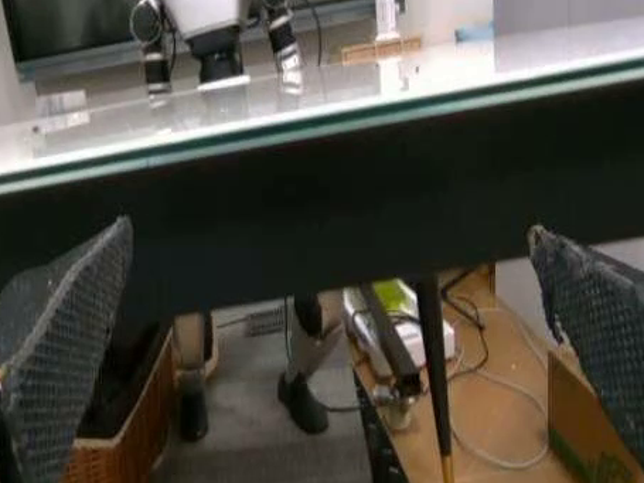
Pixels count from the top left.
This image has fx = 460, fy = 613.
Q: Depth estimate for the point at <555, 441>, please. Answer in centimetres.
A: Somewhere near 122.8 centimetres.
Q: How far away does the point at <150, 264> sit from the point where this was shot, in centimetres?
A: I'd say 15.6 centimetres.
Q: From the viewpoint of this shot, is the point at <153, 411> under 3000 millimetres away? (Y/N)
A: Y
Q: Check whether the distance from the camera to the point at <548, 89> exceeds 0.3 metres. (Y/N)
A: N
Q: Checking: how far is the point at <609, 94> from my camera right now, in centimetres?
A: About 14.9 centimetres.
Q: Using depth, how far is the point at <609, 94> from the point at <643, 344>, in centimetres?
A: My estimate is 8.0 centimetres.
